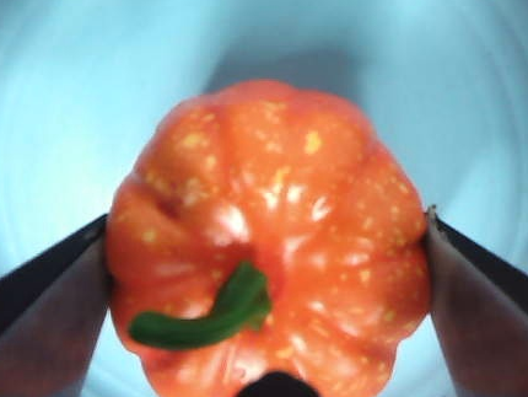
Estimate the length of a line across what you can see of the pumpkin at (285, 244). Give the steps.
True span ~ 6.6 cm
Edge pixels: (107, 250), (419, 240)
Apparent span = sqrt((419 - 107)**2 + (250 - 240)**2) = 312 px
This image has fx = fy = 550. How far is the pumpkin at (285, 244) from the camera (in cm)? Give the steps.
Depth = focal length * true span / apparent span = 550 * 6.6 / 312 = 11.6 cm
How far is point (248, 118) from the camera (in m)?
0.121
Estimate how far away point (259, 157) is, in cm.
11.5
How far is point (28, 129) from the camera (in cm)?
17.1
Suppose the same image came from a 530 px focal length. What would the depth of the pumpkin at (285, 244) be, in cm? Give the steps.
Depth = focal length * true span / apparent span = 530 * 6.6 / 312 = 11.2 cm
